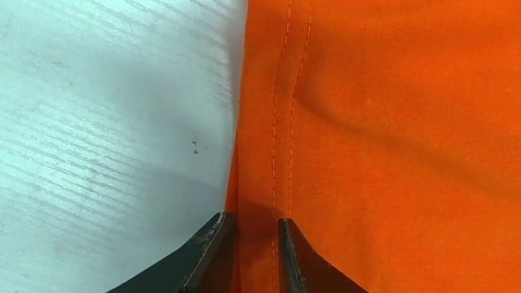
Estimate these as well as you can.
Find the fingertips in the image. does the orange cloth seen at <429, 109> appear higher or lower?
higher
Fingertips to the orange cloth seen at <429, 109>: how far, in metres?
0.075
